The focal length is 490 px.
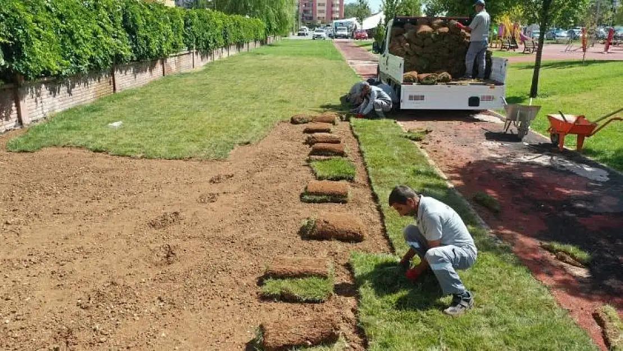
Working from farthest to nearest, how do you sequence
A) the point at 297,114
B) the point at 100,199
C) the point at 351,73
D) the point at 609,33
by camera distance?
1. the point at 609,33
2. the point at 351,73
3. the point at 297,114
4. the point at 100,199

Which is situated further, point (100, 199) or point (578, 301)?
point (100, 199)

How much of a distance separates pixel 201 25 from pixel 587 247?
24624mm

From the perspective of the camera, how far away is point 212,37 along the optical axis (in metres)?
29.1

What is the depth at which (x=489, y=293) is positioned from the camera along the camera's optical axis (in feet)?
13.8

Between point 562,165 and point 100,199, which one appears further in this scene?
point 562,165

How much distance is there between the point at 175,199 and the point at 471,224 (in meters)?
3.68

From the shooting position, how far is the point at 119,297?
415 centimetres

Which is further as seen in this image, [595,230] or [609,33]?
[609,33]

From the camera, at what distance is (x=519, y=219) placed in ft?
19.6

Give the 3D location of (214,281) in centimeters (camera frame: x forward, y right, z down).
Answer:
(443, -87, 95)

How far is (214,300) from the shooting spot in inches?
163

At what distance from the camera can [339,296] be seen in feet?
13.8

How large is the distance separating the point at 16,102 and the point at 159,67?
10.4 m

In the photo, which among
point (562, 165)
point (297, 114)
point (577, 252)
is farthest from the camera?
point (297, 114)

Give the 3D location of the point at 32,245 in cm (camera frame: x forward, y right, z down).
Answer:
(508, -287, 71)

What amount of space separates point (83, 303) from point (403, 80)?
9.47m

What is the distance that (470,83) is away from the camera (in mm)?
12055

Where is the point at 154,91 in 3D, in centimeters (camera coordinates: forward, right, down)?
(1593, -507, -269)

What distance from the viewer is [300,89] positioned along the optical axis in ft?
57.7

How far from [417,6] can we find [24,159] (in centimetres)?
4490

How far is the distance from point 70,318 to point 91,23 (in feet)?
37.9

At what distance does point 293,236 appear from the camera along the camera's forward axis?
5375 millimetres
